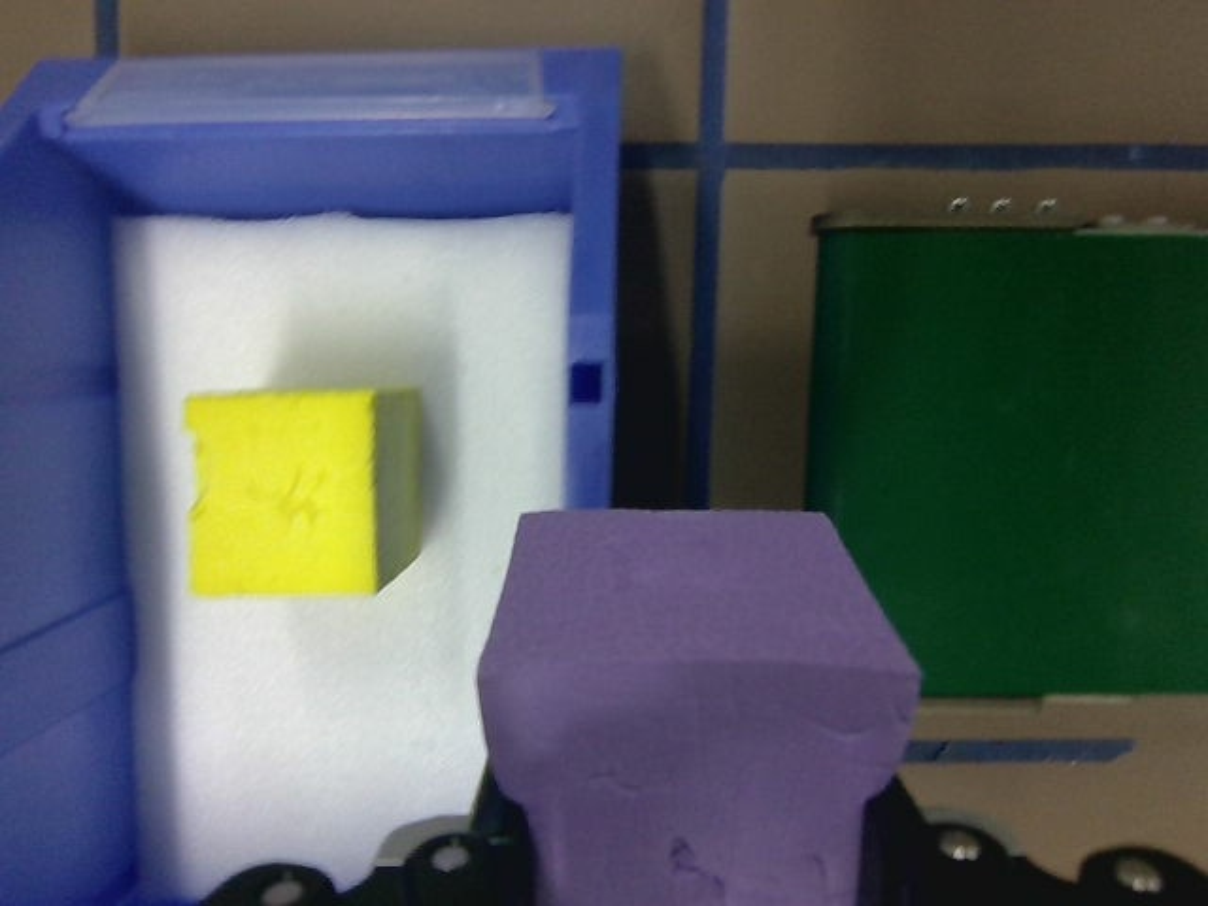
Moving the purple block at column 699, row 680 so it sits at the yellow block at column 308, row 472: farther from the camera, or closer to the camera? Farther
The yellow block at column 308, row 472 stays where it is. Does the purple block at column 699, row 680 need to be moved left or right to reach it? Left
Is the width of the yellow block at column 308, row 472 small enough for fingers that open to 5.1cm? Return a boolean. False
